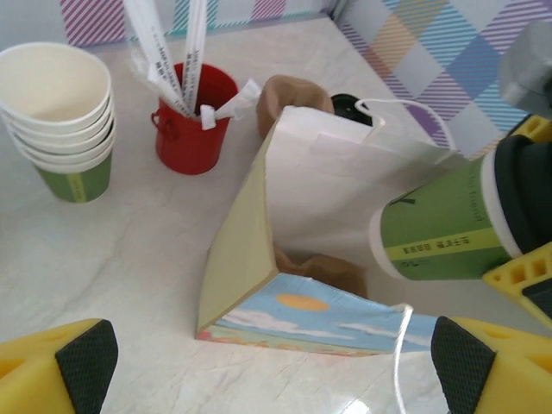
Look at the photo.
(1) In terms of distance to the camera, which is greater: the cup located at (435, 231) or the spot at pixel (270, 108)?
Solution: The spot at pixel (270, 108)
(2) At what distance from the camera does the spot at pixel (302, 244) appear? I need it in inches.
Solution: 16.4 inches
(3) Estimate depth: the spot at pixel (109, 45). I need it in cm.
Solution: 54.8 centimetres
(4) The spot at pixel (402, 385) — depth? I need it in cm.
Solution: 43.9 centimetres
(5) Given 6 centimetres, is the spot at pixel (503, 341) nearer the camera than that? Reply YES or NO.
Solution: NO
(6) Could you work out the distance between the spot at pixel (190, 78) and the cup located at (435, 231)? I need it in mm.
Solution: 336 millimetres
